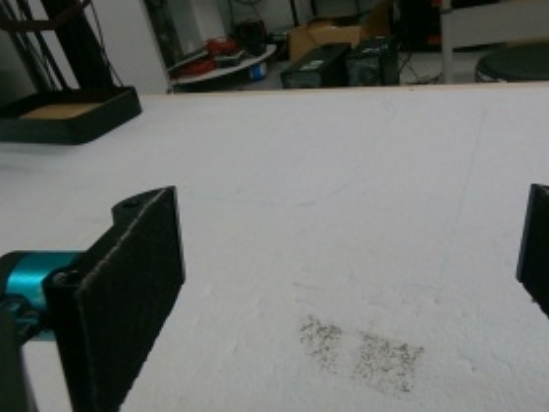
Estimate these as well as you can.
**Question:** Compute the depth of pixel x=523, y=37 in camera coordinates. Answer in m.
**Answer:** 1.632 metres

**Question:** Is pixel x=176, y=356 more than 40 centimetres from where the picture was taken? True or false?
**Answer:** false

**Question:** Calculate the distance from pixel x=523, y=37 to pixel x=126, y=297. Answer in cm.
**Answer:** 197.1 centimetres

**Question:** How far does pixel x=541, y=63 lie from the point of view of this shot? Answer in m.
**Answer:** 0.994 metres

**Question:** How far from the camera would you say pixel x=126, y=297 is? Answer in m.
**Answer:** 0.078 metres

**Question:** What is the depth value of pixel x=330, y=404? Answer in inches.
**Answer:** 6.3 inches

